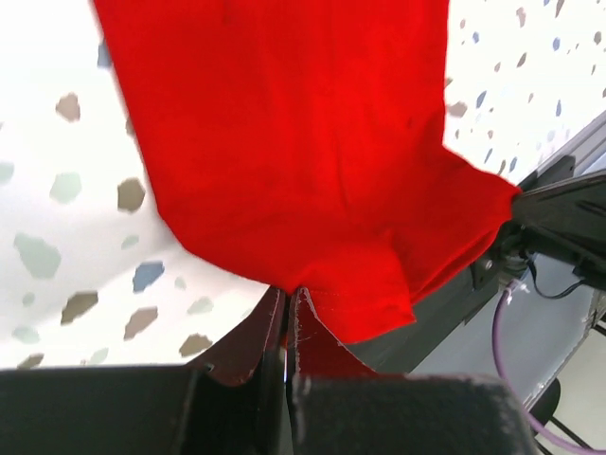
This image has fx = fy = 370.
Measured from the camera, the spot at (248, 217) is 19.5 centimeters away.
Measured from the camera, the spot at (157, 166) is 16.8 centimeters away.
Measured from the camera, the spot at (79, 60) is 14.0 centimeters away.
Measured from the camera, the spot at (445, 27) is 24.3 centimeters away.
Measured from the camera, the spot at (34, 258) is 15.3 centimeters away.
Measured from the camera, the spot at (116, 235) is 16.9 centimeters away.
